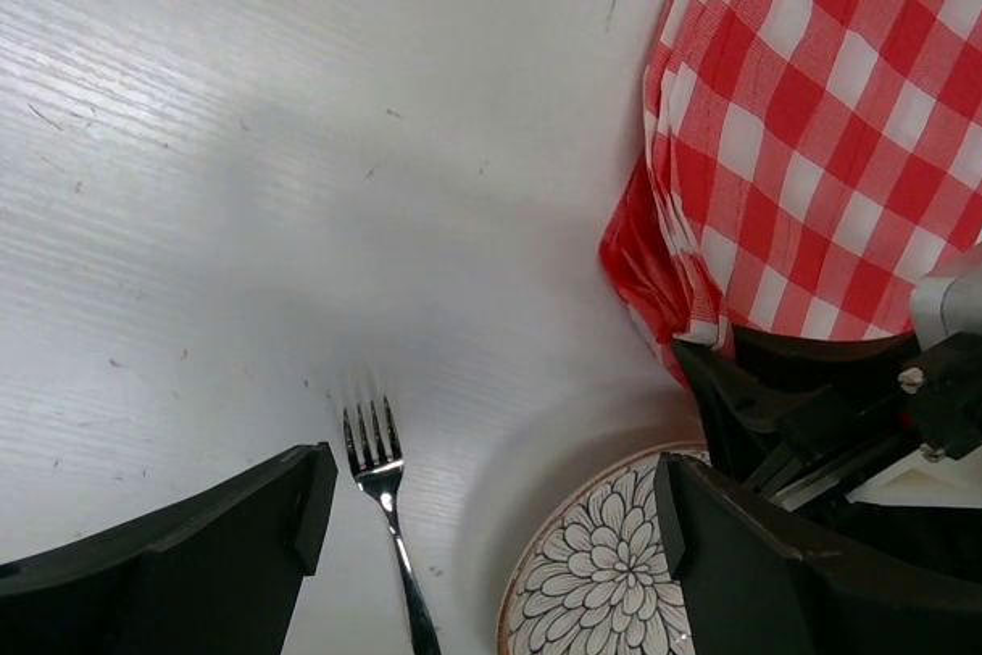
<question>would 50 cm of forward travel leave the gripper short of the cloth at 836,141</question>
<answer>No</answer>
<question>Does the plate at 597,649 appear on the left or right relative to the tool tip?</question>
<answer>Right</answer>
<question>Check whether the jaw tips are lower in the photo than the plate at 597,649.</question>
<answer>No</answer>
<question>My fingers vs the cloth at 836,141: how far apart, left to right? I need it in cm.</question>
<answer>Right by 18.2 cm</answer>
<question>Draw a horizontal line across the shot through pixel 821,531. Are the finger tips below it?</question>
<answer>No</answer>
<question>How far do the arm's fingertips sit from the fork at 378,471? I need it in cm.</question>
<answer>18.0 cm</answer>
